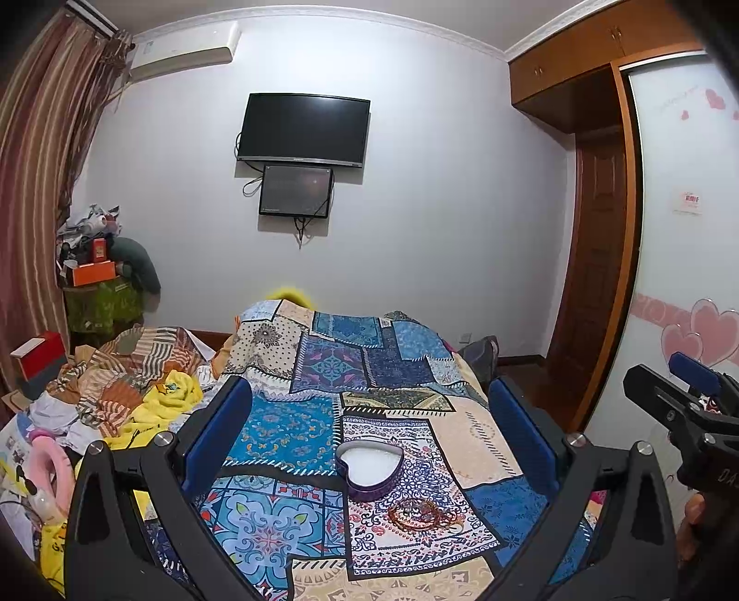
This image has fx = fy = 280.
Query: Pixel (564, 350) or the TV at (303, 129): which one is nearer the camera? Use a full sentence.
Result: The nearer to the camera, of pixel (564, 350) and the TV at (303, 129), is the TV at (303, 129).
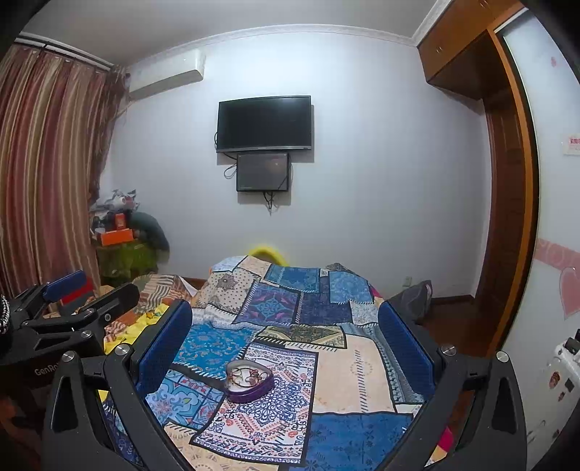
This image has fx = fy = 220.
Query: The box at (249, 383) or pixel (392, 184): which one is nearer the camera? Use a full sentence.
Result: The nearer to the camera, of the box at (249, 383) and pixel (392, 184), is the box at (249, 383).
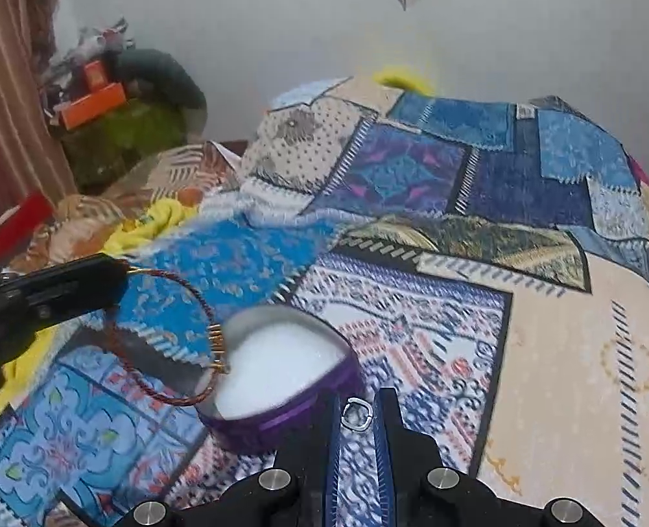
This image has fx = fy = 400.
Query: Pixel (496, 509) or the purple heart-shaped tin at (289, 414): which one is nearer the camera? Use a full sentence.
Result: The nearer to the camera, of pixel (496, 509) and the purple heart-shaped tin at (289, 414), is pixel (496, 509).
